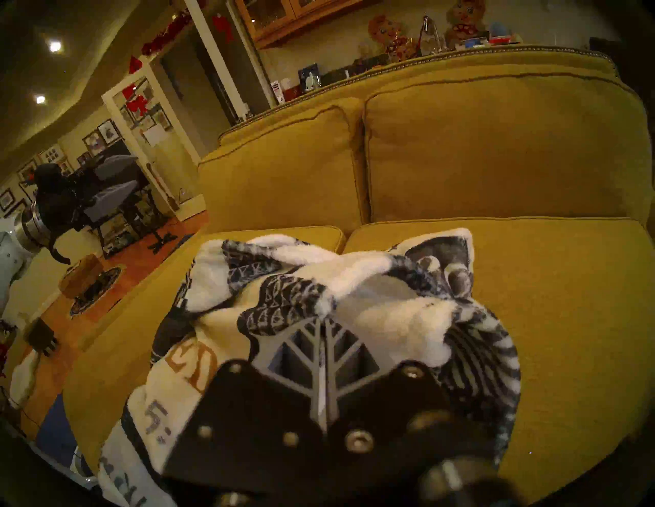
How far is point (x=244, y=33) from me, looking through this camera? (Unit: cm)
185.1
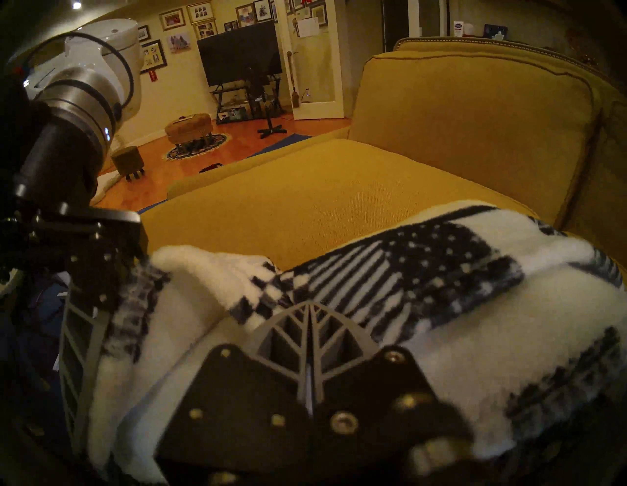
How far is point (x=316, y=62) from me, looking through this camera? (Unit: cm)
302.4
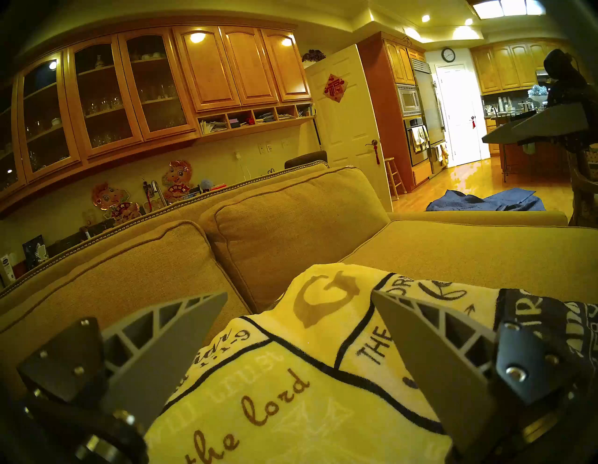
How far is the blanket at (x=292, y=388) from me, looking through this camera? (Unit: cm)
25.2
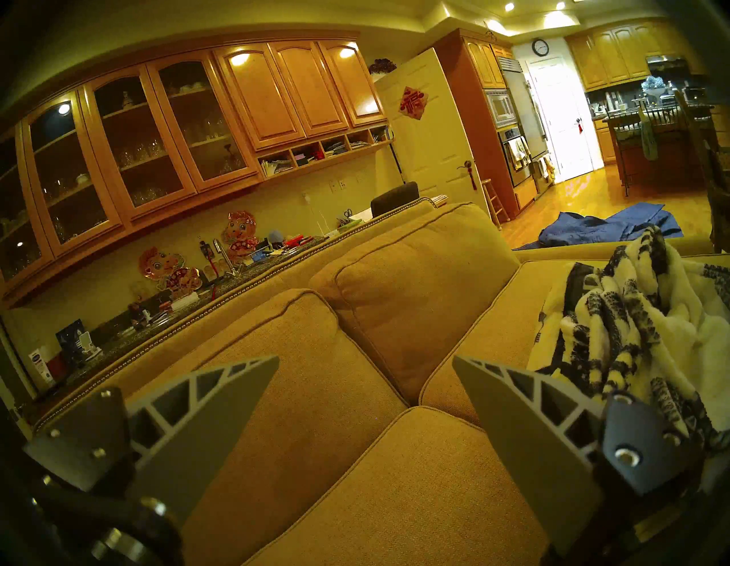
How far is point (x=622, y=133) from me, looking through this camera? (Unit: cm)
236.9
